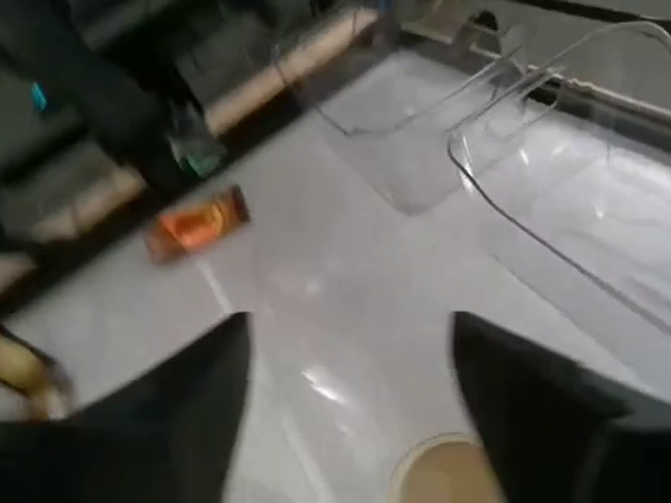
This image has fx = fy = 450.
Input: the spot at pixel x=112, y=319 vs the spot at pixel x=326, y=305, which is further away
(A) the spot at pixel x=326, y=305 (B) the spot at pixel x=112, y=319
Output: B
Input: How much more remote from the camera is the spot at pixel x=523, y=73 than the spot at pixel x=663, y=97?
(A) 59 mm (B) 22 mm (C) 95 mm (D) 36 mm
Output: C
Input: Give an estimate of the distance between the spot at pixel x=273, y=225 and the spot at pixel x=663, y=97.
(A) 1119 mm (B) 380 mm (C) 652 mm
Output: B
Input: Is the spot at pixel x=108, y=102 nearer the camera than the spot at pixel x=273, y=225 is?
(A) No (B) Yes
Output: B
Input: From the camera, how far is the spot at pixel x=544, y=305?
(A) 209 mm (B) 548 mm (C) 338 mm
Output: C
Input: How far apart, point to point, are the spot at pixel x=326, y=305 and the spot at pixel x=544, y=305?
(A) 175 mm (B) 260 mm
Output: A
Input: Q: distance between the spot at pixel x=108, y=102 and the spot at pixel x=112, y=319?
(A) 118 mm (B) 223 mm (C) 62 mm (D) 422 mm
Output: D
